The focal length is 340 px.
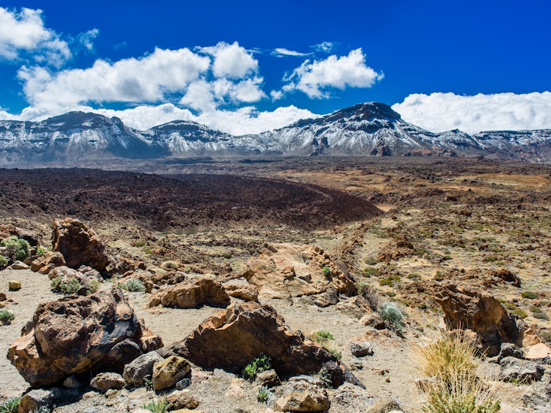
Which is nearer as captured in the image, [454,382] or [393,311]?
[454,382]

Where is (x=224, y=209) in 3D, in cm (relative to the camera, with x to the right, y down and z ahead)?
(-588, 30, 3868)

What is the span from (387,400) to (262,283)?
6602 mm

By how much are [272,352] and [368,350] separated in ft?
8.34

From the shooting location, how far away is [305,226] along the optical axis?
118 feet

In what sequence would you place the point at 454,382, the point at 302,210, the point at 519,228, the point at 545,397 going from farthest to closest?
1. the point at 302,210
2. the point at 519,228
3. the point at 545,397
4. the point at 454,382

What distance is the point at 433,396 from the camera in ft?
12.2

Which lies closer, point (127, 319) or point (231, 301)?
point (127, 319)

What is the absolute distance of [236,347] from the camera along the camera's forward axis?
16.6ft

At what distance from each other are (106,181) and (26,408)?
5199 cm

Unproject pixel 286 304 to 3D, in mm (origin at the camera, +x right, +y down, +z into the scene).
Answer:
(308, 2722, 9470)

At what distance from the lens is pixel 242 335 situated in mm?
5033

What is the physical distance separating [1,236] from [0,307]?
4.56 meters

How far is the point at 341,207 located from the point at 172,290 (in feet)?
113

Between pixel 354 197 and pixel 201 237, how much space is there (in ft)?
96.5

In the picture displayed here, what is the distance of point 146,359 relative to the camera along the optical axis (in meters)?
4.58

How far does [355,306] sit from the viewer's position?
9.74 metres

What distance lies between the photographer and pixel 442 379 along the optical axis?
406 cm

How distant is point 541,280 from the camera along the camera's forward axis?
15702 mm

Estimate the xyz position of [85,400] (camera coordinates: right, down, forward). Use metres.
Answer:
(-2.38, 2.42, 4.17)

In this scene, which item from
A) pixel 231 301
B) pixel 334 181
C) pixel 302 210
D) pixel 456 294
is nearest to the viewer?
pixel 456 294

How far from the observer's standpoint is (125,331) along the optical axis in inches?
192
